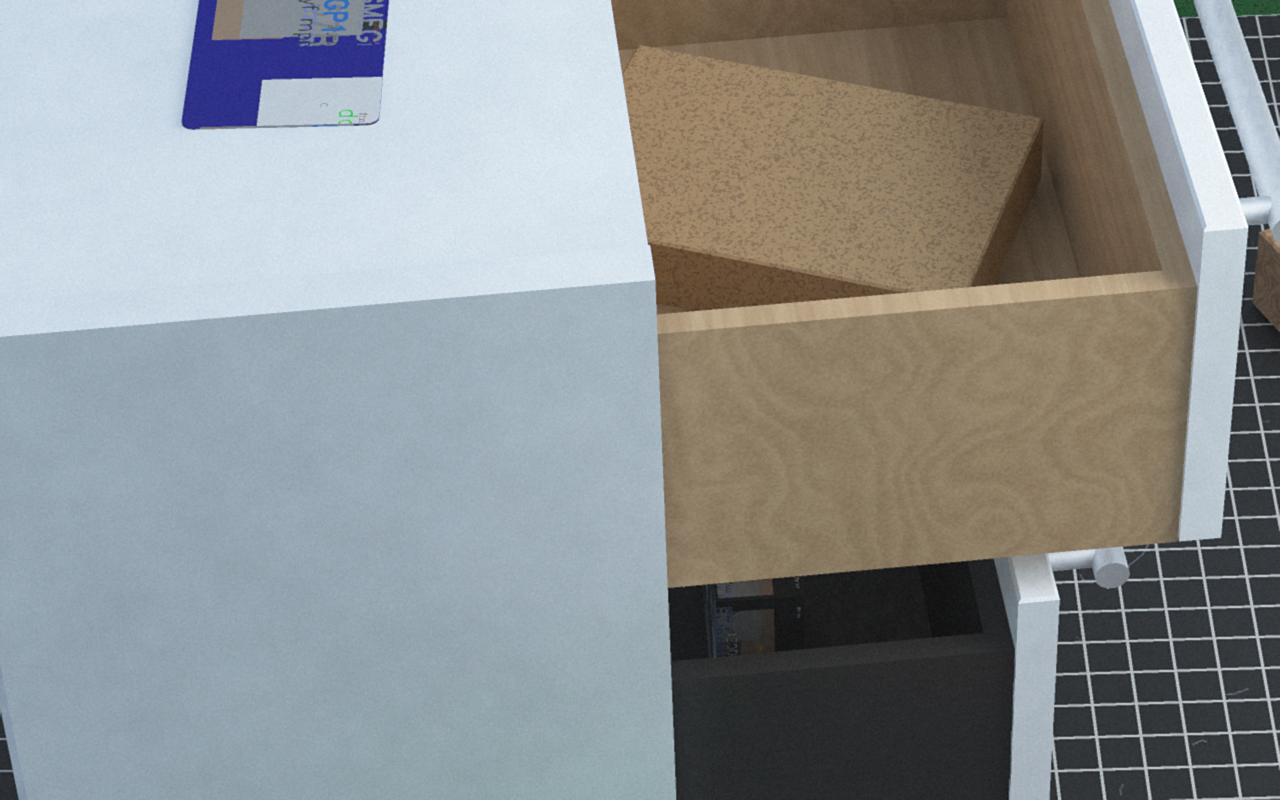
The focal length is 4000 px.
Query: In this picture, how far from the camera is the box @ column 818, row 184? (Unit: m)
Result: 1.23 m
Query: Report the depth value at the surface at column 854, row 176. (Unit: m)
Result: 1.23 m
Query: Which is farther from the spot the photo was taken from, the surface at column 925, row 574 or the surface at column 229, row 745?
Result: the surface at column 925, row 574
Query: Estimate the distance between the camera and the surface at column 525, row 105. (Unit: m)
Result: 1.09 m
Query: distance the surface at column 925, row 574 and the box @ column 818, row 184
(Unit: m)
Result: 0.15 m
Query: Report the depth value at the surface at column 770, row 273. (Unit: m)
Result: 1.20 m
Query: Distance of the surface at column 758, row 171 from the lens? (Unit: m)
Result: 1.23 m
